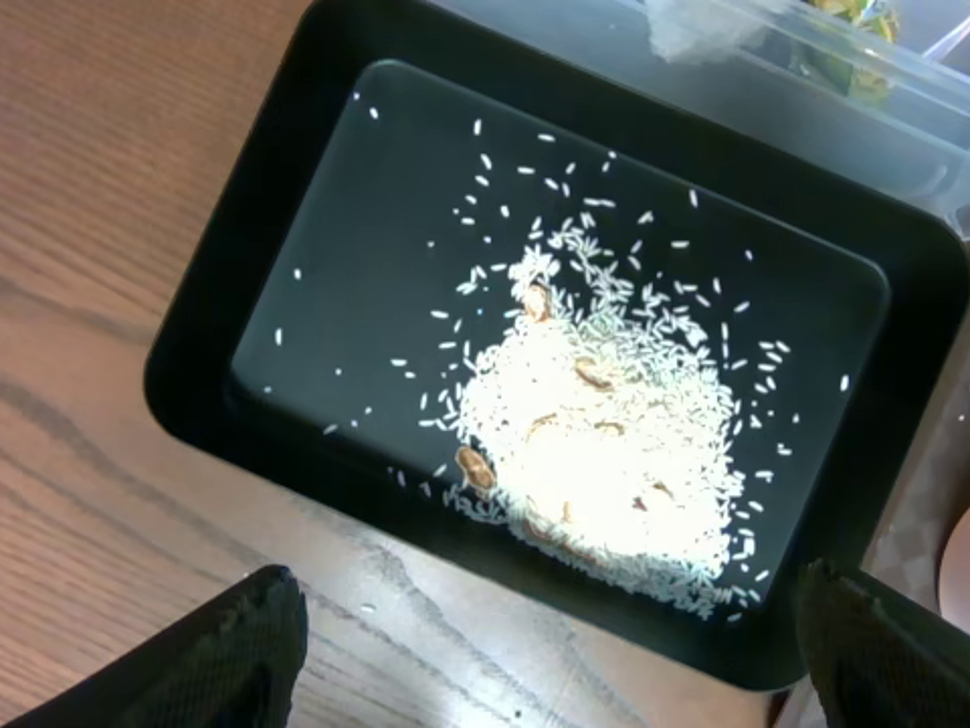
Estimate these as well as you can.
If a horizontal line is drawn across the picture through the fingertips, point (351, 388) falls above it.
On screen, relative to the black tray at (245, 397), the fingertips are lower.
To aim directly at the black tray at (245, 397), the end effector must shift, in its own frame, down.
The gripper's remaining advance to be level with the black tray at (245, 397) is 0.18 m.
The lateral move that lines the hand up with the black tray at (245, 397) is 0.13 m left.
